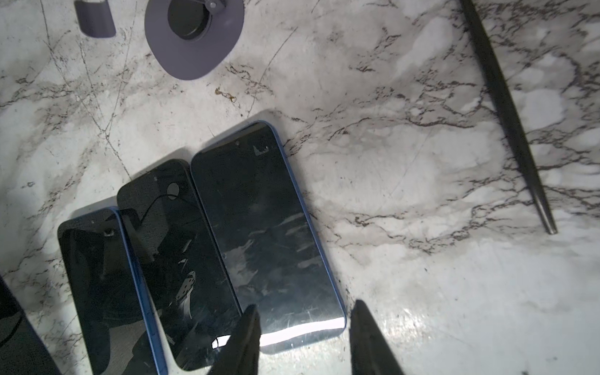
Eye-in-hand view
> Give me the range from the camera to the surface at 277,334.
About 7 in from the camera.
> the surface at 35,119 further from lens than the surface at 477,160
Write 1 for yes and 0 for no.
1
> How far does the surface at 361,170 lie from the point of view of this shot?
Close to 6 in.
